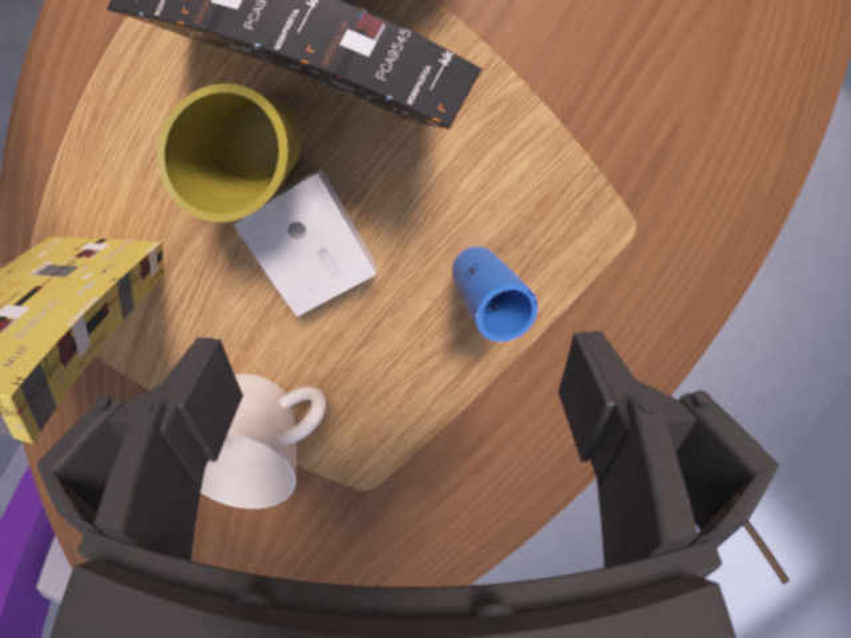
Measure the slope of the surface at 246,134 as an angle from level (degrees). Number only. 0
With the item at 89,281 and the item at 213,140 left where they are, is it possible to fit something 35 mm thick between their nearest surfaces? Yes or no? yes
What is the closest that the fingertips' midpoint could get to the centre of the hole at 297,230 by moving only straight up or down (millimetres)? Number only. 42
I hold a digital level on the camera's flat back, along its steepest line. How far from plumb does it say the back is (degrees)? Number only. 59
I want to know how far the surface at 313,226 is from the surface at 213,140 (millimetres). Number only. 83
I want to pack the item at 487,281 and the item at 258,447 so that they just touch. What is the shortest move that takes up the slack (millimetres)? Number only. 114
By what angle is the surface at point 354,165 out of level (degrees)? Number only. 0
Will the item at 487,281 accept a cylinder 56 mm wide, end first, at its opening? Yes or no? no
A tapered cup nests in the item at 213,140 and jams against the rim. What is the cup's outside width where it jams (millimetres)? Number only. 55
